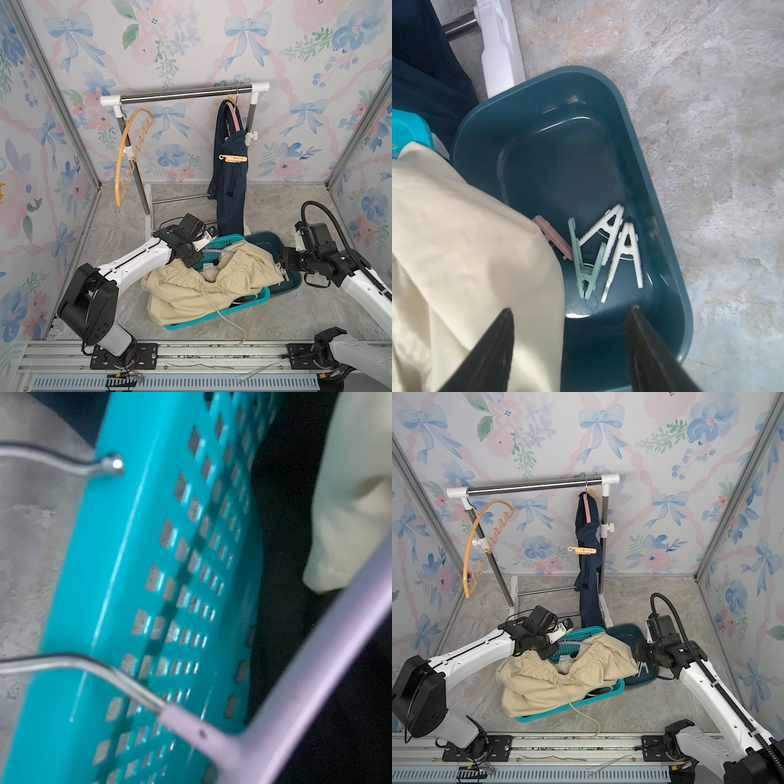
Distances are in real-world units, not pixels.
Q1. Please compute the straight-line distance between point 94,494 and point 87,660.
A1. 1.2 inches

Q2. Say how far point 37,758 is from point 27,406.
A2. 6.8 inches

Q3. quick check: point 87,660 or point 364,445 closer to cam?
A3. Point 87,660

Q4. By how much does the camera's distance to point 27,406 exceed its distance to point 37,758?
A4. 4.7 inches

